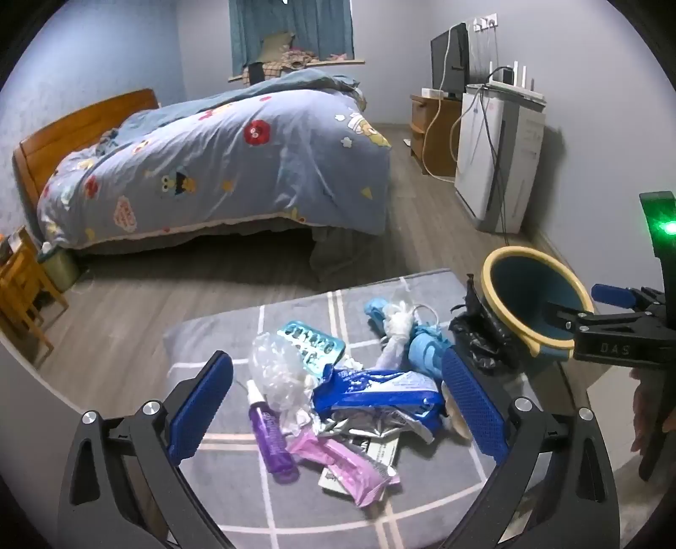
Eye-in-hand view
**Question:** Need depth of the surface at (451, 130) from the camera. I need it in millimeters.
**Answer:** I'd estimate 1241 millimeters.

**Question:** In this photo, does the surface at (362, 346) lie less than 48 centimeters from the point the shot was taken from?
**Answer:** yes

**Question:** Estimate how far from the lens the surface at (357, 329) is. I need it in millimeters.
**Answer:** 389 millimeters or so.

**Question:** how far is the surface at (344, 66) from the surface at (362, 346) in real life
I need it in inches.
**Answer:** Around 124.7 inches.

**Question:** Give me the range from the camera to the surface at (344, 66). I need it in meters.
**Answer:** That's 2.253 meters.

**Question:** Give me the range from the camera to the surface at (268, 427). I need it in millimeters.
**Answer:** The depth is 257 millimeters.

